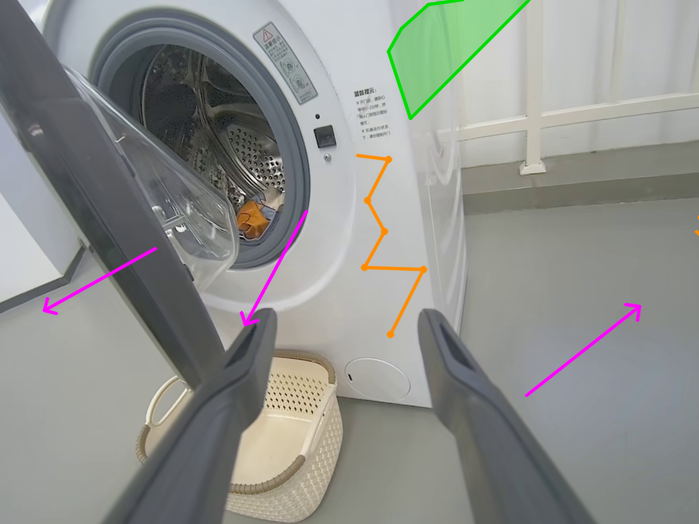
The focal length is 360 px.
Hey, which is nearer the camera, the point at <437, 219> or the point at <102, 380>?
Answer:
The point at <437, 219>, I think.
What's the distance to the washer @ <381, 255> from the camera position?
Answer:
It's about 0.402 m away.
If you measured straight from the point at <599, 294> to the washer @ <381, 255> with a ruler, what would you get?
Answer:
About 0.496 m apart.
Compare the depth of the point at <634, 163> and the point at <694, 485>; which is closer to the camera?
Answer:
I'd say the point at <694, 485>.
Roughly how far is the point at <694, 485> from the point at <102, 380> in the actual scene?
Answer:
My estimate is 1.074 m.
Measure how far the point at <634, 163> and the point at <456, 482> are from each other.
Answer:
Just about 0.913 m.
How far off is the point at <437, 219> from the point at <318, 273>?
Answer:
Approximately 0.167 m.
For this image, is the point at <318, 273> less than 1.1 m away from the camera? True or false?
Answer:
true
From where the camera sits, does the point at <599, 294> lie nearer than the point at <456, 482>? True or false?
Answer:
false
